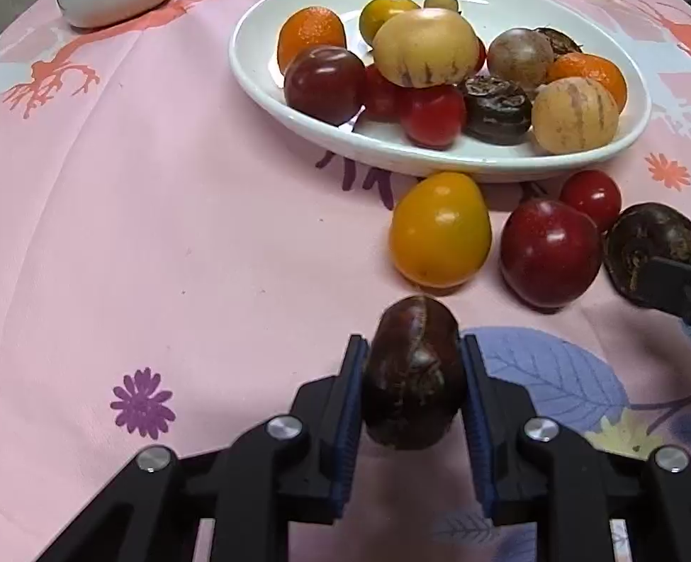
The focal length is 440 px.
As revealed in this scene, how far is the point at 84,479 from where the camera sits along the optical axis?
0.123m

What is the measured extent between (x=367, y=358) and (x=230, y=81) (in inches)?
8.03

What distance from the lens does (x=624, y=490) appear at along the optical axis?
63 millimetres

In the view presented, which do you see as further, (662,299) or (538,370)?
(538,370)

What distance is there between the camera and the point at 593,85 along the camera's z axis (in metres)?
0.154

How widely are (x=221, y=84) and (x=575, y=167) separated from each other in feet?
0.665

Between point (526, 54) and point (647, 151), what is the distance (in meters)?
0.100

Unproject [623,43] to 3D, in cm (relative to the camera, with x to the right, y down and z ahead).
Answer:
(24.5, -21.1, 28.9)

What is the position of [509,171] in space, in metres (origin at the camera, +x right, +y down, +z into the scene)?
(0.061, -0.041, 0.152)

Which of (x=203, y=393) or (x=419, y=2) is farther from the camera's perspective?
(x=419, y=2)

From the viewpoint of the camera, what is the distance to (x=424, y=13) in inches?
5.98

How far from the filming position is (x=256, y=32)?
0.233 meters

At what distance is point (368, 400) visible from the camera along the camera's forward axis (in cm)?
10.6

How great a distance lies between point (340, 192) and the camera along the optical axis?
0.630ft

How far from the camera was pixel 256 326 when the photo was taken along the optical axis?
0.158 meters

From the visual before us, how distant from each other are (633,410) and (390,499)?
3.73 inches

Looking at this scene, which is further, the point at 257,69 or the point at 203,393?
the point at 257,69

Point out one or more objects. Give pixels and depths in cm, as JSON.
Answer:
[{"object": "small red tomato", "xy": [592, 198], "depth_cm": 16.1}, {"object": "dark brown fruit", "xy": [412, 373], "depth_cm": 10.0}, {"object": "pink tablecloth", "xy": [126, 225], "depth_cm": 18.2}, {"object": "white dish", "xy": [297, 110], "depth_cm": 18.0}, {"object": "red plum", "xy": [550, 252], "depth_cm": 13.8}, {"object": "yellow fruit", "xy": [441, 229], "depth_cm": 14.4}]
